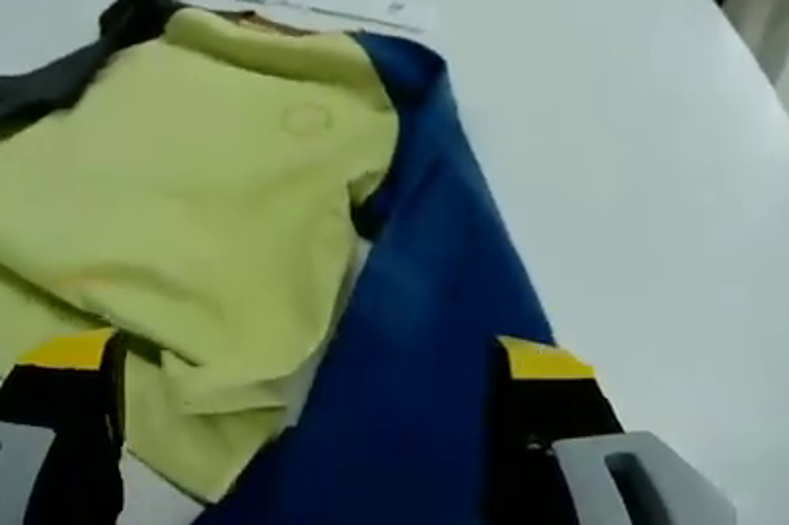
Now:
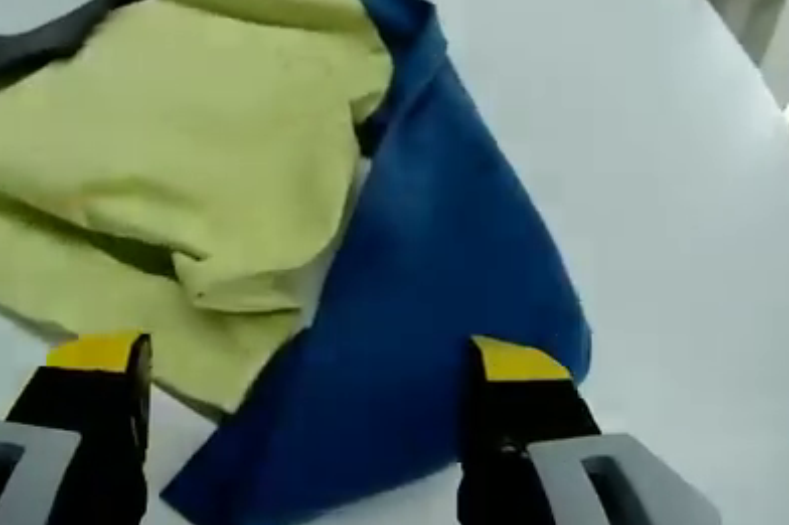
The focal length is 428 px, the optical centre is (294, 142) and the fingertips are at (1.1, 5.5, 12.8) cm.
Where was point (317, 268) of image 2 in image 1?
[305, 369]
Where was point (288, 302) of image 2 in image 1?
[275, 401]
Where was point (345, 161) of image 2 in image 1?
[339, 256]
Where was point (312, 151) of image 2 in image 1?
[307, 240]
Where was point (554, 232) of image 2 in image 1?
[551, 321]
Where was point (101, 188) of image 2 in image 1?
[96, 270]
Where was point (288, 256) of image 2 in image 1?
[276, 363]
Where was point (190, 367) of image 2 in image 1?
[178, 457]
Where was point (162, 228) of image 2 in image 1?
[155, 323]
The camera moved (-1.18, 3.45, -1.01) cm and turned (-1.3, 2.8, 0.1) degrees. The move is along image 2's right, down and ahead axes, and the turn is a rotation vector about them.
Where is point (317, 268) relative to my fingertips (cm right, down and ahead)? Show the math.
In image 1: (305, 369)
Lens distortion: too large to triangulate
Depth by eye ≈ 15.6 cm
Right of the camera ≈ 0.9 cm
Down from the camera ≈ 4.8 cm
From the fingertips = (right, down, depth) − fingertips = (0.9, 4.8, 15.6) − (1.1, 5.5, 12.8) = (-0.2, -0.7, 2.8) cm
Would closing now pinch that exact spot? no
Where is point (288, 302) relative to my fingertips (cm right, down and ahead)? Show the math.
In image 1: (275, 401)
Lens distortion: too large to triangulate
Depth by eye ≈ 14.9 cm
Right of the camera ≈ -0.2 cm
Down from the camera ≈ 5.9 cm
From the fingertips = (right, down, depth) − fingertips = (-0.2, 5.9, 14.9) − (1.1, 5.5, 12.8) = (-1.3, 0.4, 2.1) cm
Would closing now pinch that exact spot? no
